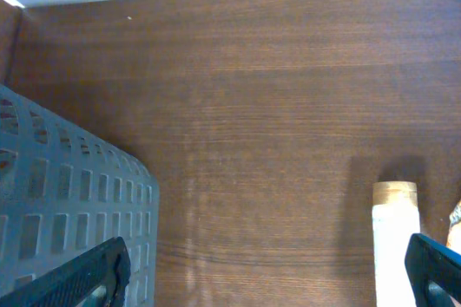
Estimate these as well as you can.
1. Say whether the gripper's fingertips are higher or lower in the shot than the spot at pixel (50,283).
Higher.
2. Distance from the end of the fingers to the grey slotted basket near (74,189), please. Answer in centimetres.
19.4 centimetres.
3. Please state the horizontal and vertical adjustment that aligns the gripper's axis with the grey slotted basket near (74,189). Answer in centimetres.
15.1 centimetres to the left, 5.0 centimetres down.
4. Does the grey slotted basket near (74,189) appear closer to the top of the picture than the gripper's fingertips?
Yes.
